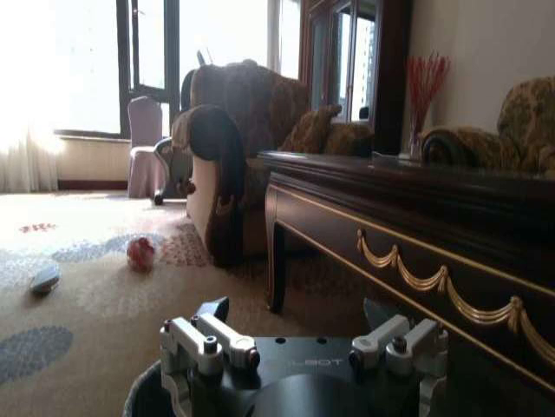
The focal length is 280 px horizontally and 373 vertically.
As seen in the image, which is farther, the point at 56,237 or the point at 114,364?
the point at 56,237

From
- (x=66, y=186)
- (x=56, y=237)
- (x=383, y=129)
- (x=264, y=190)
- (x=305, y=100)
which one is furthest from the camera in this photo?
(x=66, y=186)

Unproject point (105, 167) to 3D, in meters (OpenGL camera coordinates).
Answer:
(-2.216, 0.444, -3.535)

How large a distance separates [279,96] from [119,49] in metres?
2.568

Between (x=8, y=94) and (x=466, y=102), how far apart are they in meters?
4.544

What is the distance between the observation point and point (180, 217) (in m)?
2.534

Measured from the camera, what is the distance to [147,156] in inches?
127.55

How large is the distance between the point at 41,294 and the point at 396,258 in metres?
1.430

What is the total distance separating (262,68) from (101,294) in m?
1.674

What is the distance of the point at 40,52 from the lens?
3113 millimetres

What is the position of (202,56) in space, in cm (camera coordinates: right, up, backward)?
(-88.0, 131.2, -313.9)

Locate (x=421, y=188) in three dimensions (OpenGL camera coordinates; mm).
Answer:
(268, 38, -543)

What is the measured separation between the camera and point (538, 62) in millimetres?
1976

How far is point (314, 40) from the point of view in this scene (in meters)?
4.165

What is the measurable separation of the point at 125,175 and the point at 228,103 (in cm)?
227.3

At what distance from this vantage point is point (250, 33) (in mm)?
4158

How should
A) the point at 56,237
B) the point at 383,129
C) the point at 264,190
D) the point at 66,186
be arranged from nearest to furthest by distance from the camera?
the point at 264,190, the point at 56,237, the point at 383,129, the point at 66,186

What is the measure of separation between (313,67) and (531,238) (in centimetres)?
413.1

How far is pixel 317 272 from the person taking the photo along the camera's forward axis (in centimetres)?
162.6

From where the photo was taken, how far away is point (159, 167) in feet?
10.795

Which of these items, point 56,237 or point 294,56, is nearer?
point 56,237

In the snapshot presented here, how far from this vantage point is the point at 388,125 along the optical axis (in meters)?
3.000

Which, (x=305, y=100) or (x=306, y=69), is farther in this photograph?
(x=306, y=69)
